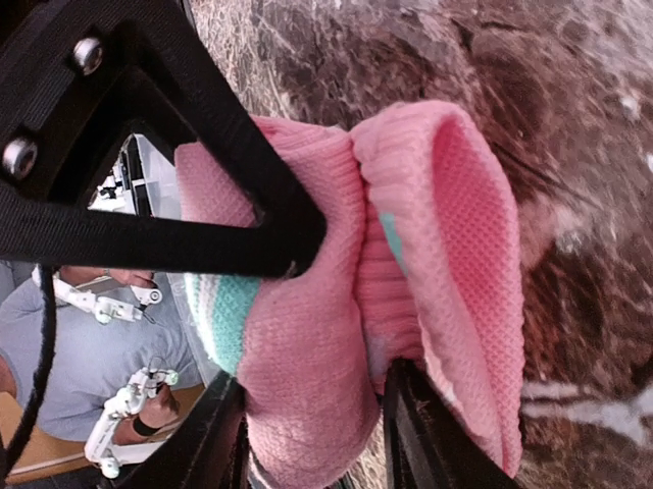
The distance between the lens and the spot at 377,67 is 75 mm.
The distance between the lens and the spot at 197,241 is 61 mm.
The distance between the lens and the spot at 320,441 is 69 mm.
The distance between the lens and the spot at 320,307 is 66 mm.
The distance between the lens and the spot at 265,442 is 68 mm.
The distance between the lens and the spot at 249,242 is 65 mm.
